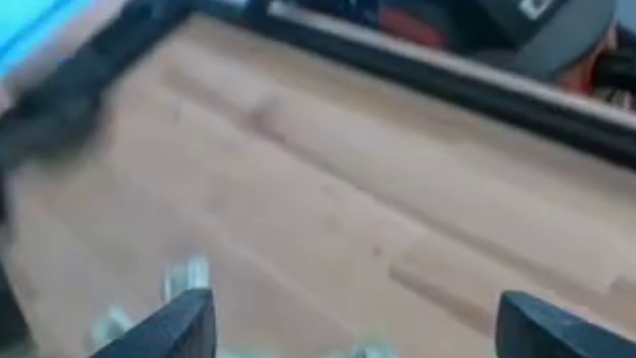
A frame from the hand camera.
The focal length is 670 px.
1. Report the depth value at point <632, 327>.
It's about 361 millimeters away.
2. Report the depth value at point <518, 50>.
It's about 1111 millimeters away.
3. Report the depth value at point <525, 311>.
It's about 96 millimeters away.
4. Report the depth value at point <450, 286>.
It's about 412 millimeters away.
5. Report the depth value at point <123, 245>.
It's about 534 millimeters away.
6. Report the depth value at point <154, 272>.
It's about 502 millimeters away.
7. Taking depth into account, what's the distance between point <154, 272> and point <123, 245>?
The distance is about 49 millimeters.
